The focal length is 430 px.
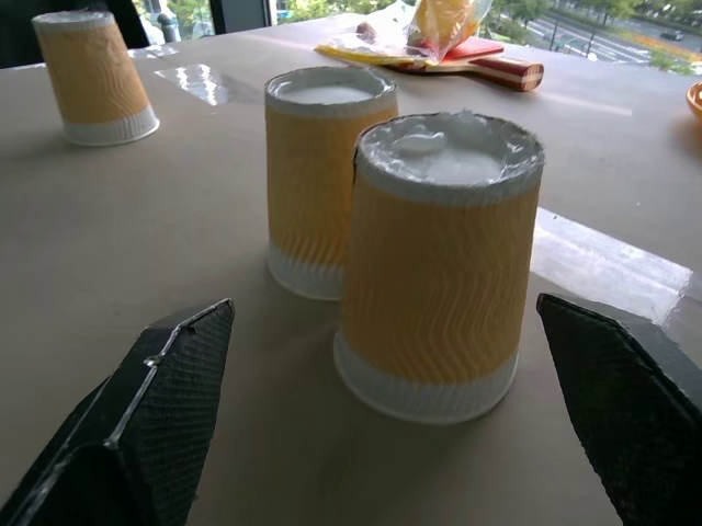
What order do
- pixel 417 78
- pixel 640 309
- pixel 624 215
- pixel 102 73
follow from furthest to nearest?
1. pixel 417 78
2. pixel 102 73
3. pixel 624 215
4. pixel 640 309

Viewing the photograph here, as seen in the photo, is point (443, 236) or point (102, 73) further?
point (102, 73)

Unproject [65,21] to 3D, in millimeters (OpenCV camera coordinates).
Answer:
(-196, -172, 299)

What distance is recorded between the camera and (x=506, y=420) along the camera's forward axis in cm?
14.4

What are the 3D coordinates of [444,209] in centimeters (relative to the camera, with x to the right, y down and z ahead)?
(2.6, -1.5, 11.5)

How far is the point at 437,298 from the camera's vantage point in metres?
0.13

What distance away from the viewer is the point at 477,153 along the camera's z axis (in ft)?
0.43

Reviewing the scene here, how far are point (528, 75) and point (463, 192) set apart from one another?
39.7cm

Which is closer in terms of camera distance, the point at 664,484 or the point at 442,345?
the point at 664,484

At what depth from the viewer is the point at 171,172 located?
30.1 centimetres

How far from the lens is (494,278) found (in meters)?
0.13

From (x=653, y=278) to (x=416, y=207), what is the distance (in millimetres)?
154

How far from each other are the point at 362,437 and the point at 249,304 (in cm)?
8.0

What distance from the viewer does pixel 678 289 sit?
196 mm

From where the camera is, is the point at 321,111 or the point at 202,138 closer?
the point at 321,111

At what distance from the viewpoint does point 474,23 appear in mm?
449

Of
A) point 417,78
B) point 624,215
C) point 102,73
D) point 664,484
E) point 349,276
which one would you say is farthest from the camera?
point 417,78

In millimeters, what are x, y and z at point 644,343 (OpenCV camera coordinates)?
(48, 12, 69)

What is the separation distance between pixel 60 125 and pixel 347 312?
364 mm

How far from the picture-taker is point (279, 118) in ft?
0.56

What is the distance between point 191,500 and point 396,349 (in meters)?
0.08

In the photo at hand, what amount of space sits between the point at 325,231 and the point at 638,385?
0.13 m

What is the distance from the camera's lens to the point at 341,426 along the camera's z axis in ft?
0.47
